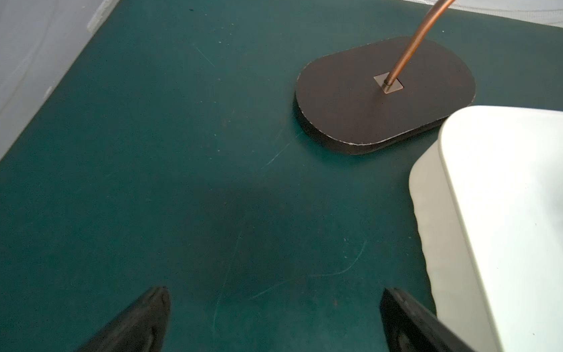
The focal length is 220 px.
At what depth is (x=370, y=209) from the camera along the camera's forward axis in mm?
206

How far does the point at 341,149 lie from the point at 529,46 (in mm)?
341

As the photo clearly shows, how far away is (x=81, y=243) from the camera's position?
0.18 m

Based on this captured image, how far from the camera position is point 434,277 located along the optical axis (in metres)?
0.18

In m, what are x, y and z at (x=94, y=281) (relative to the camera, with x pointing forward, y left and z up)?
(0.167, 0.142, -0.075)

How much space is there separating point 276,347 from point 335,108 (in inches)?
7.84

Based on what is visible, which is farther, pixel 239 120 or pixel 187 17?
pixel 187 17

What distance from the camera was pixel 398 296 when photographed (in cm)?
8.8

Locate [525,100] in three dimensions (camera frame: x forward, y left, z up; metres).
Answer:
(0.278, -0.295, 0.085)

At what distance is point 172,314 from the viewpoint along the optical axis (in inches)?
6.39

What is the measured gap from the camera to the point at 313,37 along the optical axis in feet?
0.98

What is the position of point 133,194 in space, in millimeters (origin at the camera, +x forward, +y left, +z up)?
(195, 130, -15)

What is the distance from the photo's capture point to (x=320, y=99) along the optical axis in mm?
232

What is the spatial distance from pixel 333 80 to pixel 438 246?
17.4 cm

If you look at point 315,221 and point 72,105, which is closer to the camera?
point 315,221

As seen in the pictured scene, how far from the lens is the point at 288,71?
0.27 m

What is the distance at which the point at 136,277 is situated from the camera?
0.558ft

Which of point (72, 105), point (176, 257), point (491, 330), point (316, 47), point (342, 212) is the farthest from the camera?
point (316, 47)

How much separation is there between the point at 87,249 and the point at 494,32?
55.0 centimetres

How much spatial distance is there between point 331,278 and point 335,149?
111 mm

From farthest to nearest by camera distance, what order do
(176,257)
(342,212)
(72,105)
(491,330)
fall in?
(72,105)
(342,212)
(176,257)
(491,330)

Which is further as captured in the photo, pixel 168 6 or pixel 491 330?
pixel 168 6

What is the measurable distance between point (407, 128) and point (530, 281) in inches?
6.04
